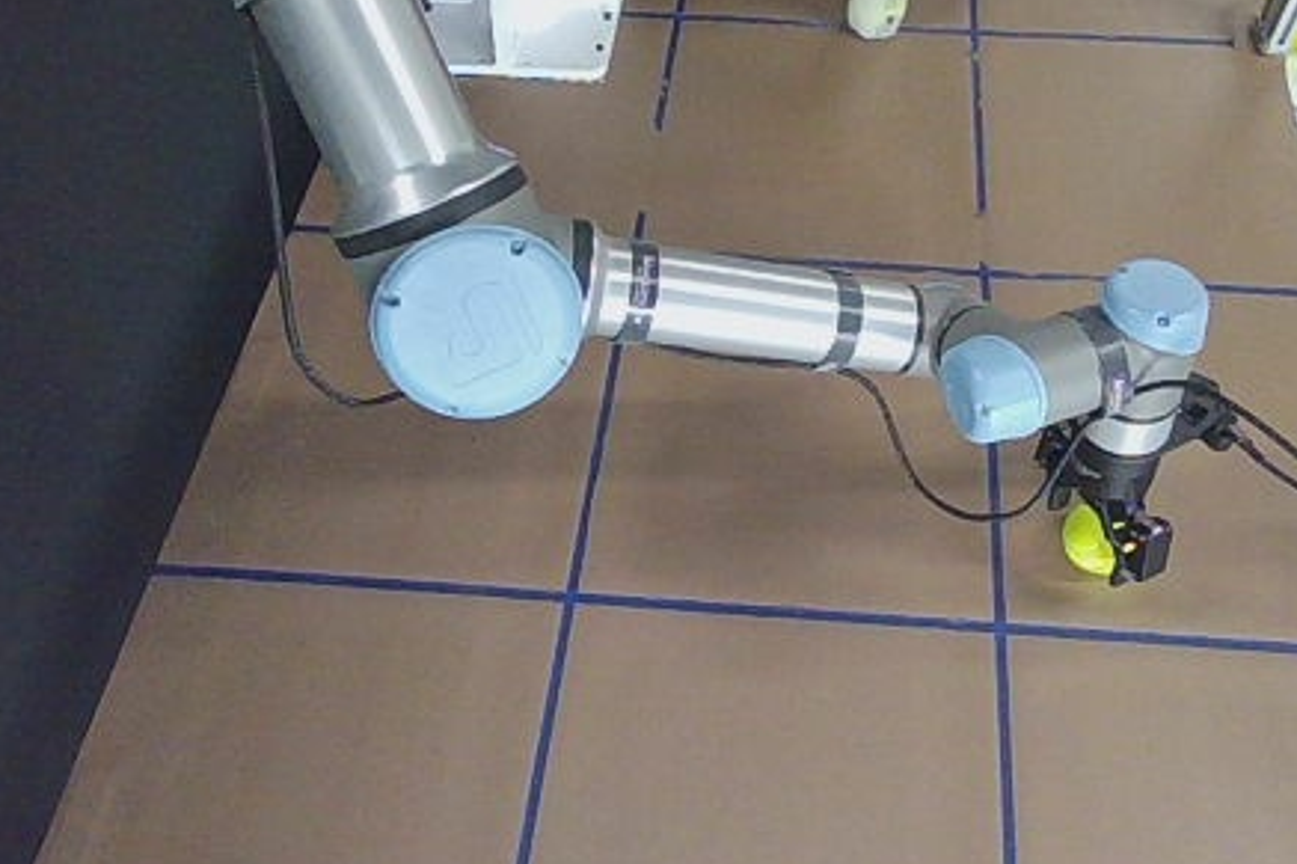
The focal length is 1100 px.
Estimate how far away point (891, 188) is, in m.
1.307
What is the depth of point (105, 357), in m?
1.082
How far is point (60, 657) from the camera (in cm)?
106.0
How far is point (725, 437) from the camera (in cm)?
112.0
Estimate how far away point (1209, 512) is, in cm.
107.4
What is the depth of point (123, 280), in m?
1.096
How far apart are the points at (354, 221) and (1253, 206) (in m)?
1.051
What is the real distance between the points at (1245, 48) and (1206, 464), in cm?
62.7
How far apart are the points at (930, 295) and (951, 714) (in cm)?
37.6
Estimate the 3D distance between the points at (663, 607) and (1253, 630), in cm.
54.4
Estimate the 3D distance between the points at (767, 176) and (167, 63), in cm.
65.1
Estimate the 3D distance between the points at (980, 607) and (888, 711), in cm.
13.0
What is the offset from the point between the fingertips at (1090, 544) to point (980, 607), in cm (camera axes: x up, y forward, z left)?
-5.9, 0.5, 10.1
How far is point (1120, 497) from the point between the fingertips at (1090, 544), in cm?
12.4
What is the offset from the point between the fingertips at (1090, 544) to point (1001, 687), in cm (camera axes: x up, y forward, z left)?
-11.9, -3.6, 9.0
